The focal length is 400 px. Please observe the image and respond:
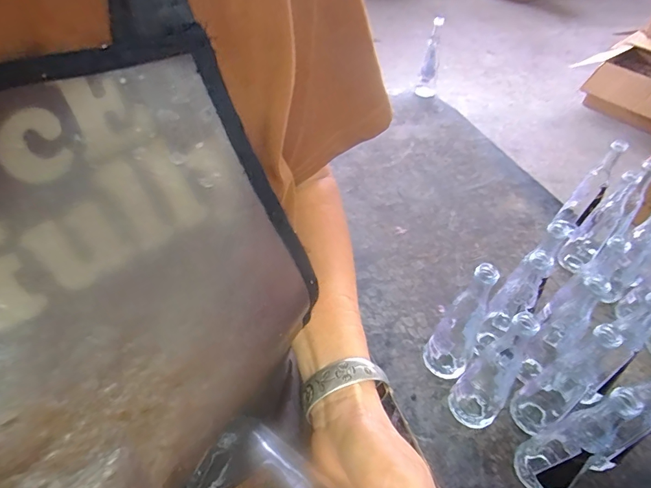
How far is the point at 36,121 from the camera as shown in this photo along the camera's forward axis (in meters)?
0.135

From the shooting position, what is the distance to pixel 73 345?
0.146 m

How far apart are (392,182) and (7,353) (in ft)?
2.845

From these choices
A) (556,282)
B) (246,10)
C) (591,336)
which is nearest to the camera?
(246,10)

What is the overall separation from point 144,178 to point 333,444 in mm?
174

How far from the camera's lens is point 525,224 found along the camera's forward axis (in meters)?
0.870

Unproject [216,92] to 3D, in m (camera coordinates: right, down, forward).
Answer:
(-0.040, -0.056, 0.157)

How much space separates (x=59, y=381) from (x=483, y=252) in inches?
31.05

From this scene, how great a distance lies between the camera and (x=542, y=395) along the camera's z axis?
56.3 centimetres

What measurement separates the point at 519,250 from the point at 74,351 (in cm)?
82.3

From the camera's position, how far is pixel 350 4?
25.0 centimetres

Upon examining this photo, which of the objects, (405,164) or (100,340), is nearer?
(100,340)

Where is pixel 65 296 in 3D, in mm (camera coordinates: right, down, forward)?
(-89, 19, 147)

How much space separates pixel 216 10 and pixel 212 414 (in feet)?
0.528

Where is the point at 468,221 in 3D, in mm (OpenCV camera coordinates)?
(319, -50, 868)

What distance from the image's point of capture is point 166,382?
0.531 ft

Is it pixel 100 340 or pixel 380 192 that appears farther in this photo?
pixel 380 192

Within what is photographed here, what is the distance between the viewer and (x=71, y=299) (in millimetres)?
147

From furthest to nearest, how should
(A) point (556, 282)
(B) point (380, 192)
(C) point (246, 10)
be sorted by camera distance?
1. (B) point (380, 192)
2. (A) point (556, 282)
3. (C) point (246, 10)

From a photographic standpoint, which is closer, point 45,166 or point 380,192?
point 45,166

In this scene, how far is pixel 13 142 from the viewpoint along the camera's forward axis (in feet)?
0.433

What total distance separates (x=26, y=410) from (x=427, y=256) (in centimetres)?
72.7

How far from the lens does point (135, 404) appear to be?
0.157m
